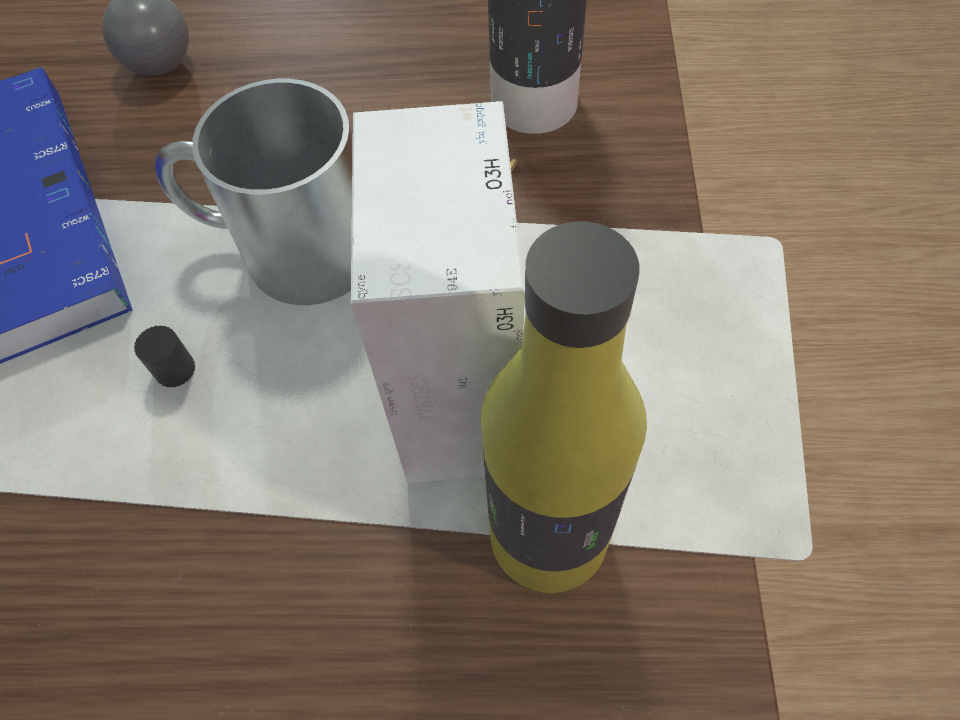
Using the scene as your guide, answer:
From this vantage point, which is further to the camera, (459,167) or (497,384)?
(459,167)

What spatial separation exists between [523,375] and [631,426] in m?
0.045

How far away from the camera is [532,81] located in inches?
20.28

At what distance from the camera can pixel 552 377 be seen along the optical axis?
0.241 metres

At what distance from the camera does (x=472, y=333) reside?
0.305 meters

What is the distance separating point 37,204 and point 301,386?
209 millimetres

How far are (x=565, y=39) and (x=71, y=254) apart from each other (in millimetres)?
321

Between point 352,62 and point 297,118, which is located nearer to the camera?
point 297,118

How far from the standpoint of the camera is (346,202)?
44.0 cm

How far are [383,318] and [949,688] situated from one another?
1001mm

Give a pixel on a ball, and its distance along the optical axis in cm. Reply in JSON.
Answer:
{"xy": [145, 35], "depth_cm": 55.2}

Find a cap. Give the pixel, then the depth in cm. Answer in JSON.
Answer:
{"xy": [164, 356], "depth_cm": 44.2}

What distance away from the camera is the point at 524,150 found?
54.7cm

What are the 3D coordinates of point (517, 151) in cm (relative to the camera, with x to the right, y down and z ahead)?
(2.5, -13.9, 54.7)

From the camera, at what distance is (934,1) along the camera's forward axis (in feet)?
5.178

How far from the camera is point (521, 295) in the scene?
0.934ft

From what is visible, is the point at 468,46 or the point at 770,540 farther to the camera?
the point at 468,46

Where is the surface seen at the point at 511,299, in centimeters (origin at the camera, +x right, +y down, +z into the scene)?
(1.1, -2.1, 28.6)

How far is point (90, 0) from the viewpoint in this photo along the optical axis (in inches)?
25.20
